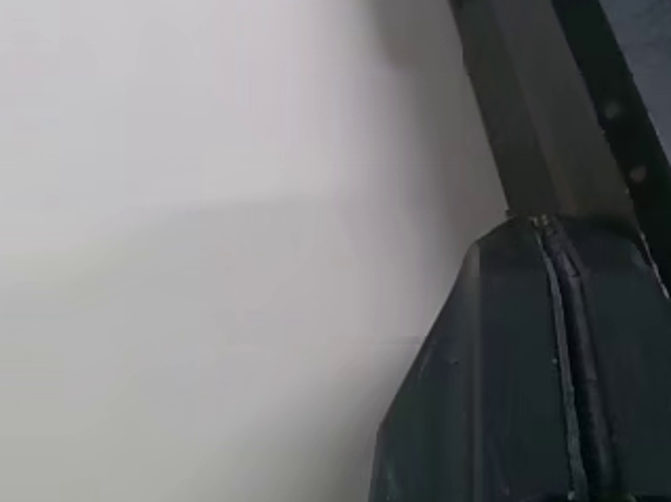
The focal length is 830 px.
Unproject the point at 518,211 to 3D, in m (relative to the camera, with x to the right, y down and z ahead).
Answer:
(0.025, -0.005, 0.111)

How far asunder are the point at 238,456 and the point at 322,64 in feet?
0.197

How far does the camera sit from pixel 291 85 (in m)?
0.122

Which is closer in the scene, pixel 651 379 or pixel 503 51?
pixel 651 379

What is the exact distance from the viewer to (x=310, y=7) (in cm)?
13.1

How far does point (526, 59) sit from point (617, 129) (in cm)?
2.2

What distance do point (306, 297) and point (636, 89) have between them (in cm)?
4.7

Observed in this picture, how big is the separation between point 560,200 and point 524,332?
0.038 m

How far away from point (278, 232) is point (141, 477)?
1.32 inches

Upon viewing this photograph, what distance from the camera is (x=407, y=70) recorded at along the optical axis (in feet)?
0.422

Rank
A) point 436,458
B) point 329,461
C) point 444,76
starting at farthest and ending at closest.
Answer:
point 444,76 > point 329,461 > point 436,458

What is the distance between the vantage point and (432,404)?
6.5cm

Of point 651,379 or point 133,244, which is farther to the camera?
point 133,244

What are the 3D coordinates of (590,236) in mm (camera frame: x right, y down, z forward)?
(26, -1, 84)

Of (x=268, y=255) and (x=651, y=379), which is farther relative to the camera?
(x=268, y=255)

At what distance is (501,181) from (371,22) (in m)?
0.036

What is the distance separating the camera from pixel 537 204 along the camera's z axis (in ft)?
0.348

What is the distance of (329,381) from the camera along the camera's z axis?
0.098 m

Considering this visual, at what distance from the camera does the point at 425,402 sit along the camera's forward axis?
66 mm

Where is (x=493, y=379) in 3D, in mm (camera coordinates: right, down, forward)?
(12, 10, 64)

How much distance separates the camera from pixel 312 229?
0.109 metres

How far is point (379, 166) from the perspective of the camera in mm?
117

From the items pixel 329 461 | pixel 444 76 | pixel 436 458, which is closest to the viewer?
pixel 436 458
